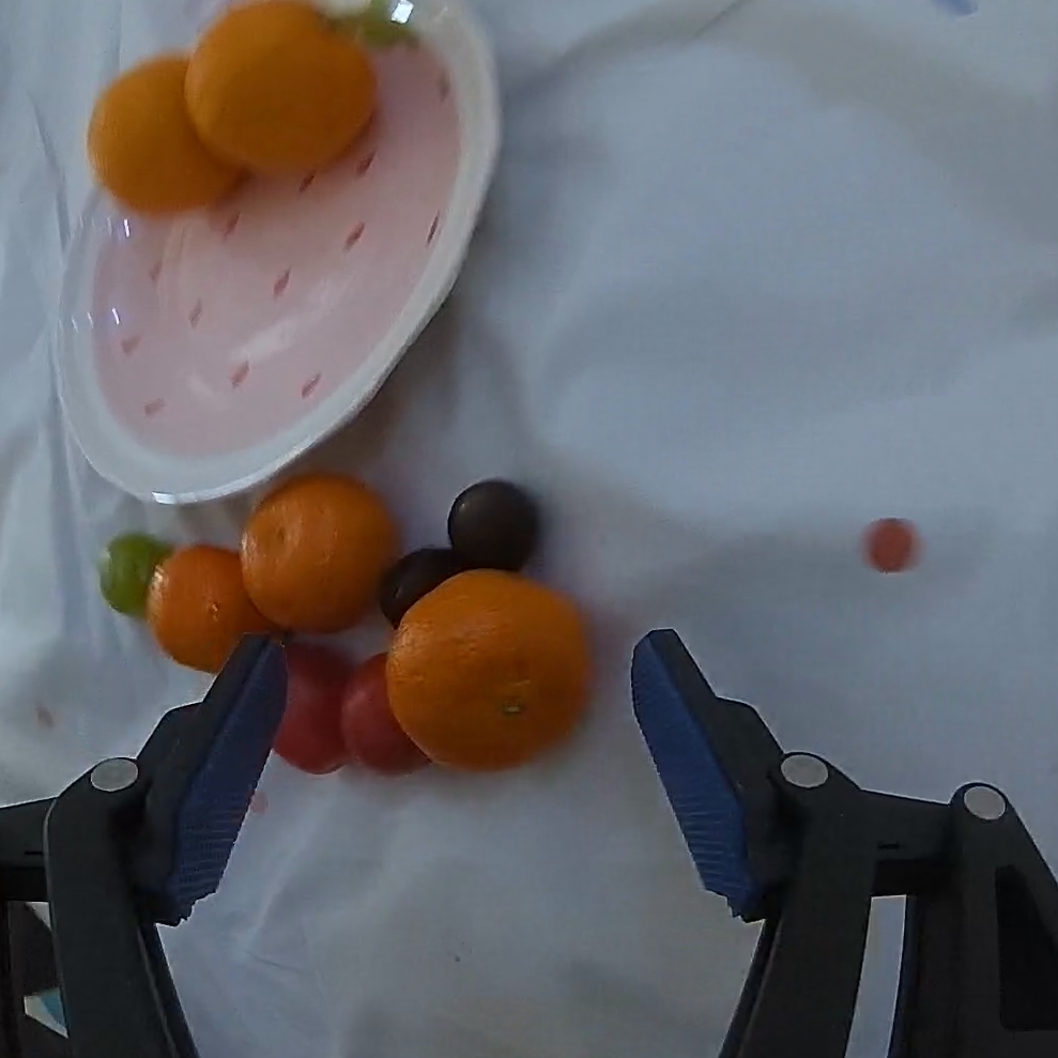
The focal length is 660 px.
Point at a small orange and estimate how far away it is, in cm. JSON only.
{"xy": [488, 669], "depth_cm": 12.6}
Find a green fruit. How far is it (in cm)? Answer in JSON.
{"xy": [132, 557], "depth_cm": 20.7}
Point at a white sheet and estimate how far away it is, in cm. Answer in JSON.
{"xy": [964, 234], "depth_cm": 10.1}
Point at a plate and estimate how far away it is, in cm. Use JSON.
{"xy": [220, 340], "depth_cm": 22.0}
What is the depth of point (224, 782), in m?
0.082
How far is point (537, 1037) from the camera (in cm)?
12.5
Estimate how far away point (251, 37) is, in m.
0.155
